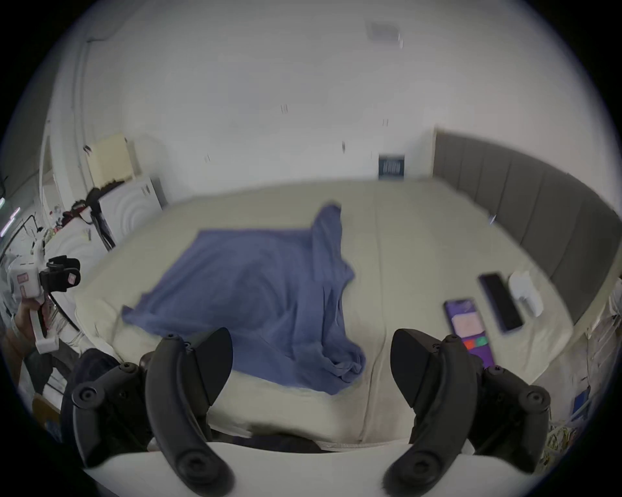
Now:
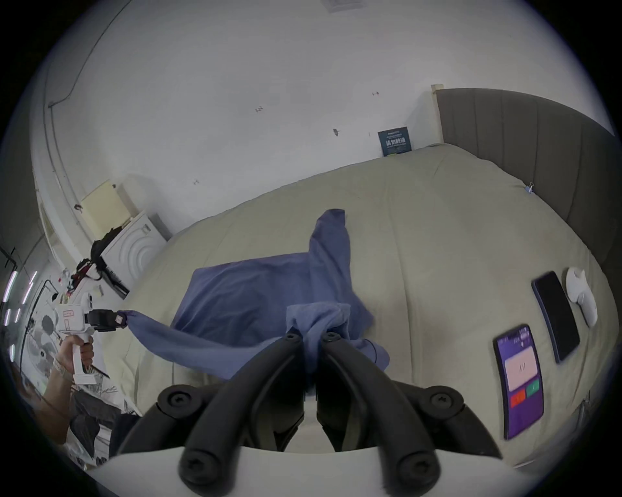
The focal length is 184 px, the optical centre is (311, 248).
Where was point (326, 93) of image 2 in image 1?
[344, 112]
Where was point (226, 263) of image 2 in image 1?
[232, 230]
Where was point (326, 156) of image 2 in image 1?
[329, 165]
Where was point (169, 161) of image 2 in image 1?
[186, 132]
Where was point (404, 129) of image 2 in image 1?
[402, 157]
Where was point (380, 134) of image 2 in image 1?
[380, 157]
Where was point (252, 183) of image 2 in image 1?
[258, 173]
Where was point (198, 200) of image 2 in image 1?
[203, 176]
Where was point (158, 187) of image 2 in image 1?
[168, 154]
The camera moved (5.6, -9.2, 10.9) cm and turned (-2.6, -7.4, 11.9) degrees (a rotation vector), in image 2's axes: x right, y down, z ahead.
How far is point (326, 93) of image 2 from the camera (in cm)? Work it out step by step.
Same point in image 1: (344, 112)
Lens distortion: too large to triangulate
Depth ≈ 72.3 cm
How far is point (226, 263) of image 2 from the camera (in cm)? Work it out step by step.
Same point in image 1: (232, 230)
Lens distortion: small
Without the rotation = (232, 230) rotated by (2.6, 7.4, -11.9) degrees = (256, 236)
Parallax in x = 256 − 226 = 30 px
Pixels from centre = 256 − 311 = -55 px
Depth = (focal length × move right − pixels from centre × move ahead) / parallax = (184 × 5.6 − (-55) × 10.9) / 30 = (1030.4 − (-599.5)) / 30 = 1629.9 / 30 = 54.3 cm
